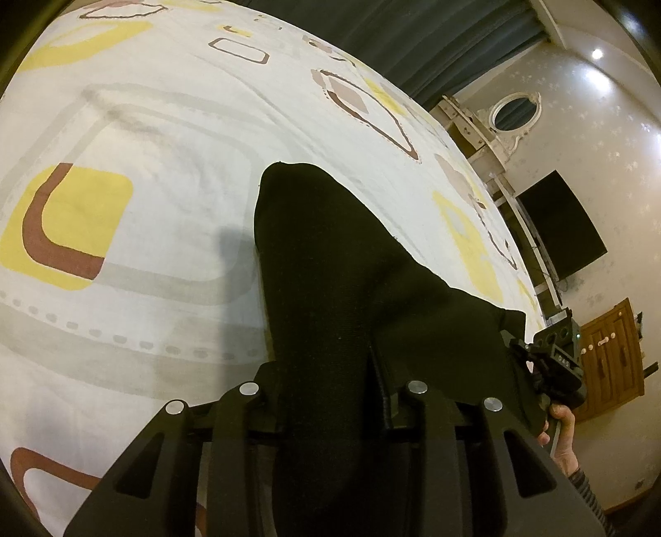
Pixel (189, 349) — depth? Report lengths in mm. I'd estimate 96 mm.
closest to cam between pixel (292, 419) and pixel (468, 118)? It looks like pixel (292, 419) is nearer.
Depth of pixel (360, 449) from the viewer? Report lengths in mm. About 71 mm from the camera.
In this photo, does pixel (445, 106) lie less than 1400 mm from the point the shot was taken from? No.
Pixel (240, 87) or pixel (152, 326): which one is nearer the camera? Pixel (152, 326) is closer.
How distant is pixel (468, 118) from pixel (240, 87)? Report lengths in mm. Straight line: 2520 mm.
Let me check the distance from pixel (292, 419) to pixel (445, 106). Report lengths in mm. About 2990 mm.
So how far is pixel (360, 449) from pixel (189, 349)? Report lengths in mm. approx 82 mm
